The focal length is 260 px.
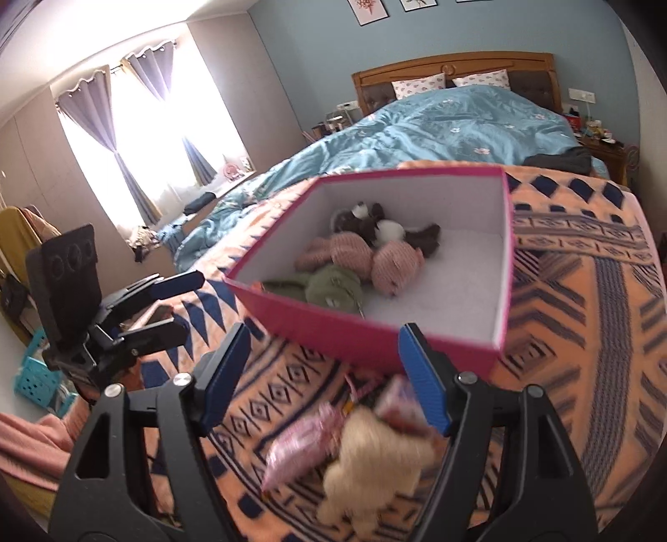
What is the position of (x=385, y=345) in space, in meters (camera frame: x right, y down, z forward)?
(0.046, 0.061, 0.178)

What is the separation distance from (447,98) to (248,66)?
6.727 feet

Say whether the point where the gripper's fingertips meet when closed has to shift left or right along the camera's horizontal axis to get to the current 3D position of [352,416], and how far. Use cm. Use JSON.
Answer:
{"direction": "right", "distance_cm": 2.1}

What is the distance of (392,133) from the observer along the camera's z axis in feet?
3.88

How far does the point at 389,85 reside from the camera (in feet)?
5.68

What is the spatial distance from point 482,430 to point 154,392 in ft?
0.32

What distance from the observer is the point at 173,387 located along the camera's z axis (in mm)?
64

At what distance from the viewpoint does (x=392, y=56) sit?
5.213ft

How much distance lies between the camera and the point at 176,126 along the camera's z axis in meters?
1.93

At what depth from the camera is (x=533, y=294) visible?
21.7cm

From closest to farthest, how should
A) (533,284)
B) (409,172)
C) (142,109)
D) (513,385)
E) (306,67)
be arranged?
(513,385)
(533,284)
(409,172)
(142,109)
(306,67)

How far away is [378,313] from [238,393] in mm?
202

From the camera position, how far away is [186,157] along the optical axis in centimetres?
213.9

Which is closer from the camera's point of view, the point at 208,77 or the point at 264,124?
the point at 208,77

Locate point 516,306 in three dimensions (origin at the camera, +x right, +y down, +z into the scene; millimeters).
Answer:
(213, 49, 221)

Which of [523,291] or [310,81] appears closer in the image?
[523,291]

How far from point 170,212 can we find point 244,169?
0.90m

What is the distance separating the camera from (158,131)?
184.4 centimetres

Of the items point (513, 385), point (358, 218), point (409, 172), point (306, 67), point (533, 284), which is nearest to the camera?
point (513, 385)

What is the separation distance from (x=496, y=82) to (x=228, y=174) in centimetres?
257.8

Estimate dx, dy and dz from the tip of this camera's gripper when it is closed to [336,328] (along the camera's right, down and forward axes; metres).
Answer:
(0.010, 0.017, 0.072)

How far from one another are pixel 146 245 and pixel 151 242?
59 millimetres

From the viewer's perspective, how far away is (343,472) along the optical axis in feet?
0.44

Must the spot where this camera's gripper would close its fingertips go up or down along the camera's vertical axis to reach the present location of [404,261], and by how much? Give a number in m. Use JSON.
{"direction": "up", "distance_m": 0.037}

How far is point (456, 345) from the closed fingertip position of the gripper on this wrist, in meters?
0.08

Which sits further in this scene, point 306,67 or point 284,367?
point 306,67

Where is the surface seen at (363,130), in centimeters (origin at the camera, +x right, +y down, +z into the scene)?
(24.9, -80.7, 141.7)
